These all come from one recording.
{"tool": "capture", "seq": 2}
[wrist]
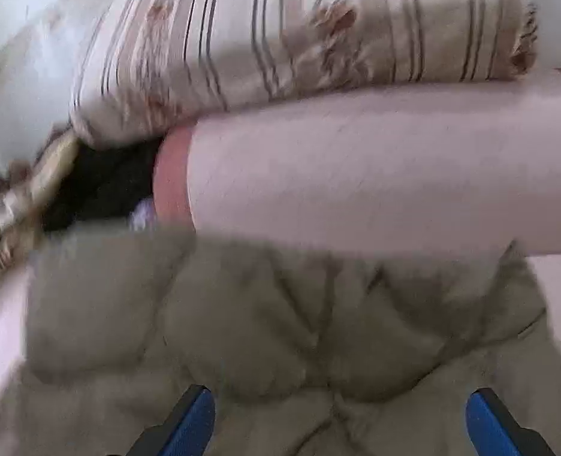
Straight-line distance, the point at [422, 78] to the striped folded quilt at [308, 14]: 17.8 centimetres.
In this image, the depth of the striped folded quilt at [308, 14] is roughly 42.6 centimetres.
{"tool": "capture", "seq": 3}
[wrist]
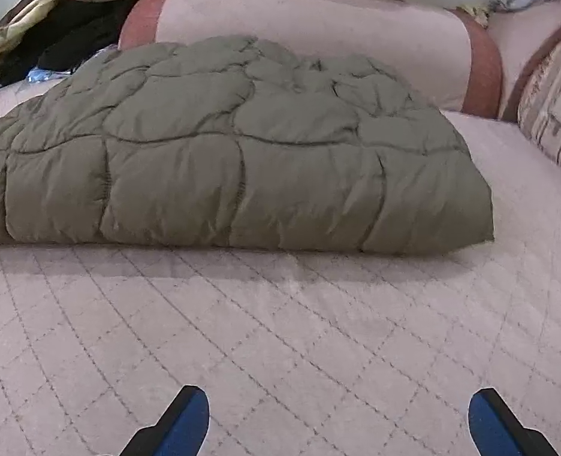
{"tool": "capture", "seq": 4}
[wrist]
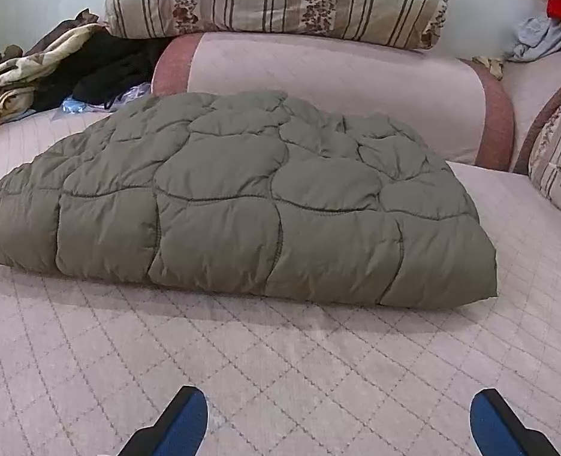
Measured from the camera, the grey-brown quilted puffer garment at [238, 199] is 29.0 centimetres away.
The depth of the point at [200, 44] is 71.8 centimetres.
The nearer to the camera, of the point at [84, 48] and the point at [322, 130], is the point at [322, 130].
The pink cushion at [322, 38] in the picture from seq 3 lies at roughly 63.3 centimetres from the camera.
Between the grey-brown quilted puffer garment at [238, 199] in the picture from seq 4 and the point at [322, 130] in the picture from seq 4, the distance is 17.8 centimetres.
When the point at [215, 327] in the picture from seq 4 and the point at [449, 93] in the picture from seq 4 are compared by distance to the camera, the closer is the point at [215, 327] in the picture from seq 4.
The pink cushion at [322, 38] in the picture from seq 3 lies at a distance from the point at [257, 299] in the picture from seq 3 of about 57.0 centimetres.
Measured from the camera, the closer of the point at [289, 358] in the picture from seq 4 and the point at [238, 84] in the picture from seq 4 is the point at [289, 358] in the picture from seq 4.
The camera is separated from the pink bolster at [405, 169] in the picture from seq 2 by 43.6 centimetres.
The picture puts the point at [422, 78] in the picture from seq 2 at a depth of 45.7 centimetres.
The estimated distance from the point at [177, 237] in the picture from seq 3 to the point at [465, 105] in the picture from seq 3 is 67.6 centimetres.
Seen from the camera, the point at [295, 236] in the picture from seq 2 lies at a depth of 50.3 centimetres.
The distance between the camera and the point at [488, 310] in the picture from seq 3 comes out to 24.9 centimetres.
